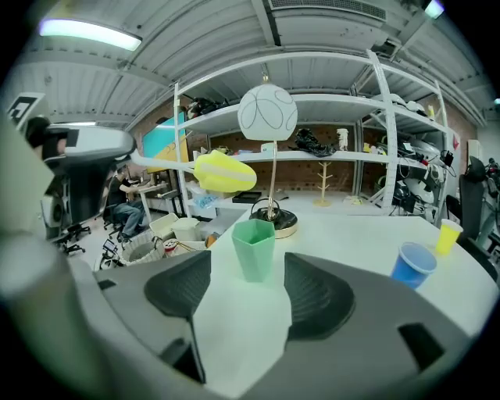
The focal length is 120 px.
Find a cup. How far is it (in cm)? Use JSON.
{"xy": [252, 235], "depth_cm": 20.4}
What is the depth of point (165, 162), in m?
0.126
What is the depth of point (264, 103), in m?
0.178
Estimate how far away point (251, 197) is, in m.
1.196
